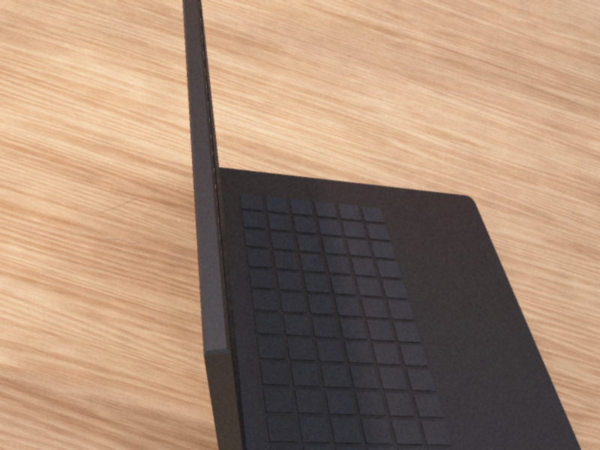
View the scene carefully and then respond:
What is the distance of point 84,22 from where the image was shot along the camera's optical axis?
728 mm

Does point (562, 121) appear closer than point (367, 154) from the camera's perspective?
No

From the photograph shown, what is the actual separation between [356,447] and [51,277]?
21.6 cm

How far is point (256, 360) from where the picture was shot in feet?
1.58

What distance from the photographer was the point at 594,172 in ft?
2.52

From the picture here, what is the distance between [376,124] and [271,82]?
0.10 metres

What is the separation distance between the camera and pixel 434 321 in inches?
21.51

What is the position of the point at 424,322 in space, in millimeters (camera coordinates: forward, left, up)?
(543, -84, -66)

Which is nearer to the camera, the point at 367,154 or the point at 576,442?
the point at 576,442

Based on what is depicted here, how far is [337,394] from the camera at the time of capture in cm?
47.9

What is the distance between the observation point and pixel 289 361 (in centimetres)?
48.9

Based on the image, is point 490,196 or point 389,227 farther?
point 490,196

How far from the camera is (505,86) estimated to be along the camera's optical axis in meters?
0.85

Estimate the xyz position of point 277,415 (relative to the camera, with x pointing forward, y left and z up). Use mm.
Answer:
(458, 13, -108)

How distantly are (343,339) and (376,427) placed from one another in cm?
6.6

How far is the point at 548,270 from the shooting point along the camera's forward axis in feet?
2.10

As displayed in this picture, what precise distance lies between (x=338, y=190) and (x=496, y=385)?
193 millimetres
